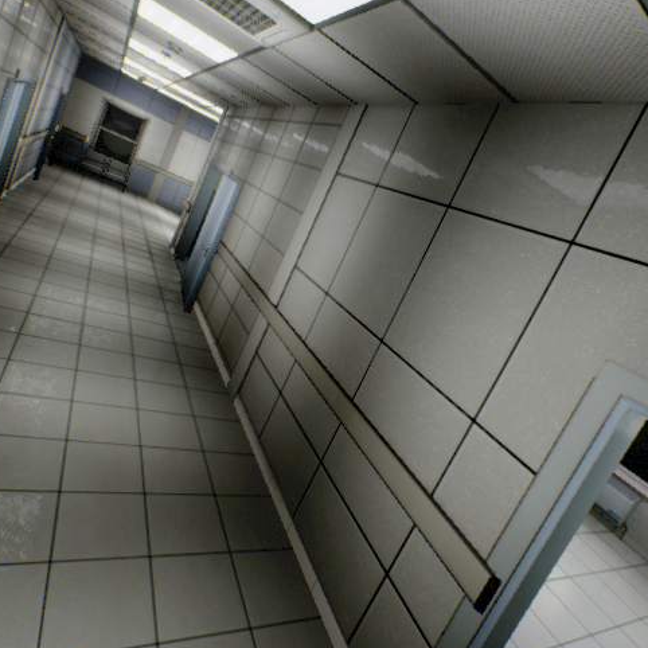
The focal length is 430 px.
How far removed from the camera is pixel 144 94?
522 inches

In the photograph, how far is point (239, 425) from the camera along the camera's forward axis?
4.36 m

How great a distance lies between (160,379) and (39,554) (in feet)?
7.15

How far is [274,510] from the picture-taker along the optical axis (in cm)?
348

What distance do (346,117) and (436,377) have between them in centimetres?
295

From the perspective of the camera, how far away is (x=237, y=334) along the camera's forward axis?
16.9 feet

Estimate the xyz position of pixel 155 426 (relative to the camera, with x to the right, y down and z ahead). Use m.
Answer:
(-1.41, 0.85, 3.79)

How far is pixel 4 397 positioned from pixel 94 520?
1.33 meters

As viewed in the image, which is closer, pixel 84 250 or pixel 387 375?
pixel 387 375

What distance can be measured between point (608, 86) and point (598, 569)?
5.07 metres

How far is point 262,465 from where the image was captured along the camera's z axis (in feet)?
12.6

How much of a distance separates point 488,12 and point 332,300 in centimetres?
230

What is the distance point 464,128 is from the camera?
2.76 meters

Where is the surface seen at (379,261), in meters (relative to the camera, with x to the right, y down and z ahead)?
(0.43, -0.48, 3.19)

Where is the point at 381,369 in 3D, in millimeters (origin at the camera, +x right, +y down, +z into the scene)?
(389, 293, 2898)

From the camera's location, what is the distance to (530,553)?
1.83 metres

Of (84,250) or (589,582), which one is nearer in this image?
(589,582)

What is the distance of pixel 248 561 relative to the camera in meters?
2.94

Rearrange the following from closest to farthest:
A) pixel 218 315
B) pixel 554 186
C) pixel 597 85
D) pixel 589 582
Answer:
pixel 597 85 < pixel 554 186 < pixel 589 582 < pixel 218 315

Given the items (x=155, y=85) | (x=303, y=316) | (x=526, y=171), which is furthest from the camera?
(x=155, y=85)

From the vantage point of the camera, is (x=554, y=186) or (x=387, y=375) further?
(x=387, y=375)

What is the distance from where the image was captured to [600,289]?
182 centimetres

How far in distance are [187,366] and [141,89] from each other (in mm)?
11993
